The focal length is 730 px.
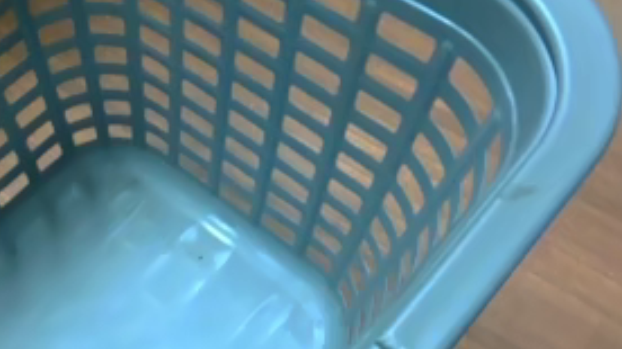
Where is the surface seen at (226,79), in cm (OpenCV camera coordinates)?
(-4.7, -5.1, 40.0)

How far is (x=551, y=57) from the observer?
252 mm

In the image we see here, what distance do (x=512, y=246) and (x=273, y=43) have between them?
0.664ft

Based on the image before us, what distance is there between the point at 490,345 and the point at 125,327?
236 mm

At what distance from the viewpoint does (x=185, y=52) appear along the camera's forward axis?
0.418 metres

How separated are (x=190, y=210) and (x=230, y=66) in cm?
13.5

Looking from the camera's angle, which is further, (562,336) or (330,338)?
(562,336)

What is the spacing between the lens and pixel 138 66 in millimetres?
443

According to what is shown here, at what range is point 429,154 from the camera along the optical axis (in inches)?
13.56

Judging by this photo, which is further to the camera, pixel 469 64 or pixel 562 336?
pixel 562 336

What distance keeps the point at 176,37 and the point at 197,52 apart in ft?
0.049

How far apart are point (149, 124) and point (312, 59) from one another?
0.548 feet

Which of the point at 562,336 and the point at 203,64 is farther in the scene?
the point at 562,336

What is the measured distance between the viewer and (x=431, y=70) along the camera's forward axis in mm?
308

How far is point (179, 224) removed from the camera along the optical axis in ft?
1.595

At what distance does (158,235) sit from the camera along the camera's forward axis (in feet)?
1.575

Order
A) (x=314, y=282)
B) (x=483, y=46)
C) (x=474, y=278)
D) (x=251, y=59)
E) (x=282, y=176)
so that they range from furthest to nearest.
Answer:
(x=314, y=282), (x=282, y=176), (x=251, y=59), (x=483, y=46), (x=474, y=278)

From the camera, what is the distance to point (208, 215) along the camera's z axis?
49.0cm

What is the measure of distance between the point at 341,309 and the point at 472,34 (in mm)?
230

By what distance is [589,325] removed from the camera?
20.03 inches

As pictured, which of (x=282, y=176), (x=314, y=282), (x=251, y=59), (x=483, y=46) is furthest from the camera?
(x=314, y=282)

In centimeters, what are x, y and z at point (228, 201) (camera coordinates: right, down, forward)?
(-5.6, 1.8, 48.5)

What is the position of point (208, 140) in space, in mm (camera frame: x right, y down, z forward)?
(-65, -21, 451)
